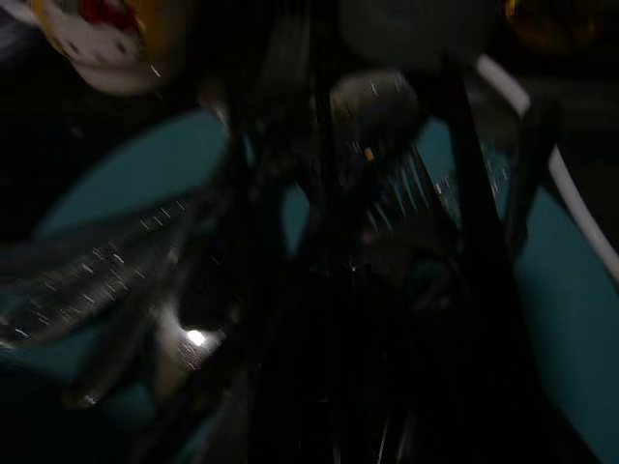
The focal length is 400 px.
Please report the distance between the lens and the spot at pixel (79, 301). 13.8 cm
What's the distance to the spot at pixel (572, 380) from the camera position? 12.7 cm
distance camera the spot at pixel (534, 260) 15.4 cm
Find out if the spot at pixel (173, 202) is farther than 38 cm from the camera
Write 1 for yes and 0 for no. 0
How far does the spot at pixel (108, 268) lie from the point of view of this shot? 14.6 cm
